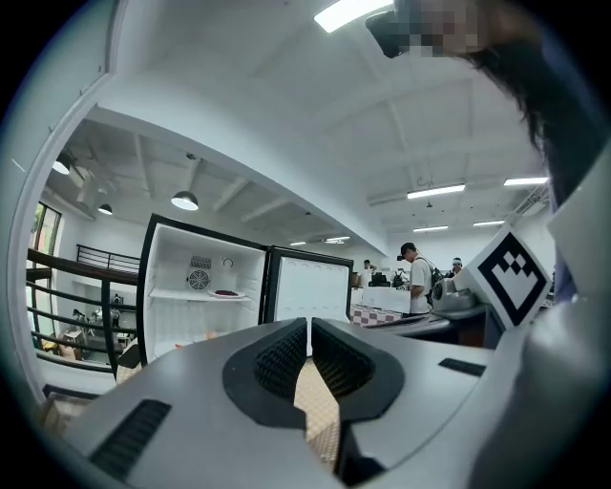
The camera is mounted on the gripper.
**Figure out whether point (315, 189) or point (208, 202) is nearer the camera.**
point (315, 189)

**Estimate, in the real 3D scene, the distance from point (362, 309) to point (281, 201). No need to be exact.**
350 centimeters

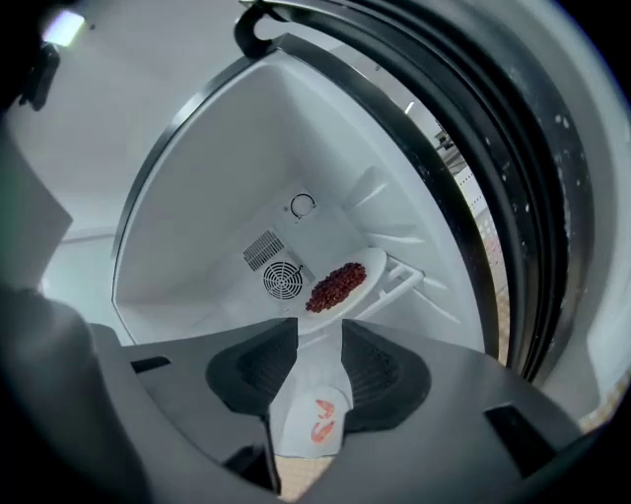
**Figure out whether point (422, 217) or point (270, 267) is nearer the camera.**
point (422, 217)

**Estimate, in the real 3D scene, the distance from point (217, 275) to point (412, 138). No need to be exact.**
39 centimeters

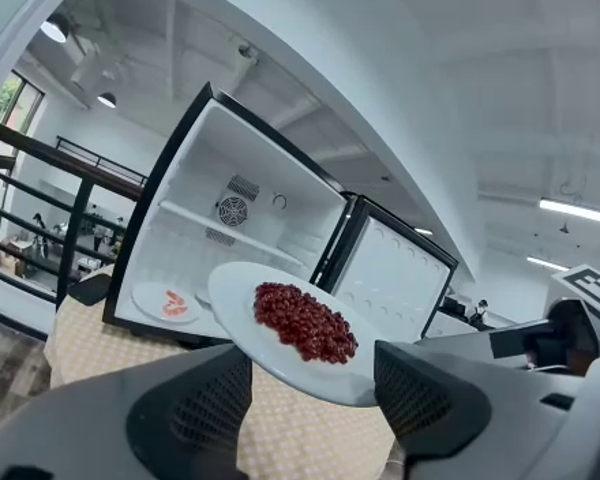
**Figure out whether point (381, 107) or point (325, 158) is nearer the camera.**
point (381, 107)

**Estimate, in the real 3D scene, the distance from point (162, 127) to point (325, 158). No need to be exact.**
342 centimeters

